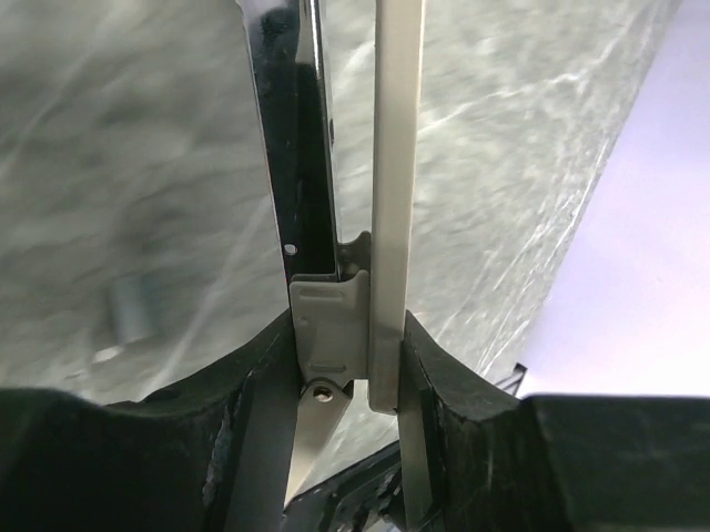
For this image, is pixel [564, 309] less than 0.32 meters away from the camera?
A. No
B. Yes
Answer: A
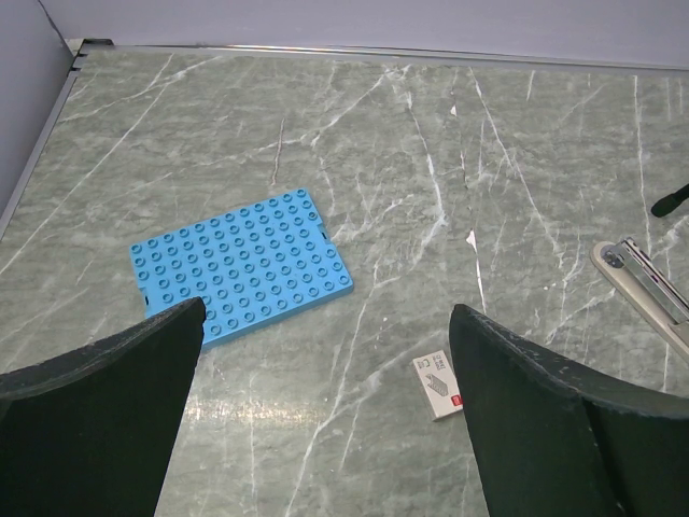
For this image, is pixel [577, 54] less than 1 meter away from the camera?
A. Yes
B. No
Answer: A
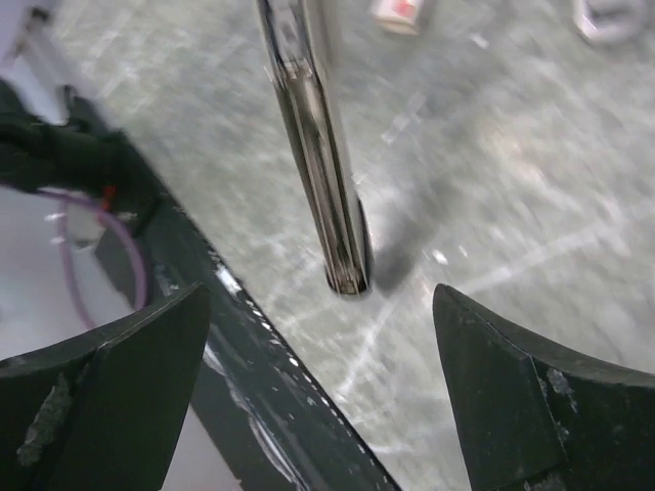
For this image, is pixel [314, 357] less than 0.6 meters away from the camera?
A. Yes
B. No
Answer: A
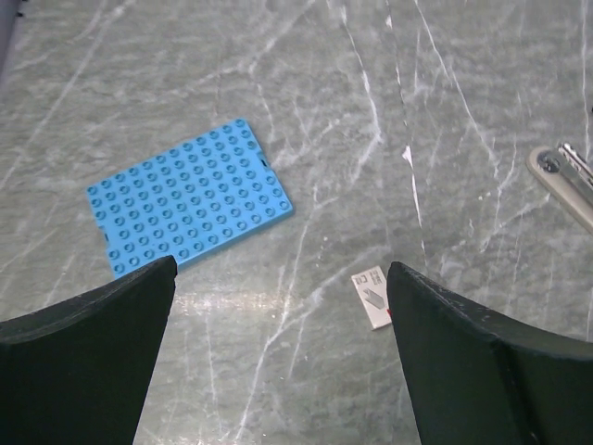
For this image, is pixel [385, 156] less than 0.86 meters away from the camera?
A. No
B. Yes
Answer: B
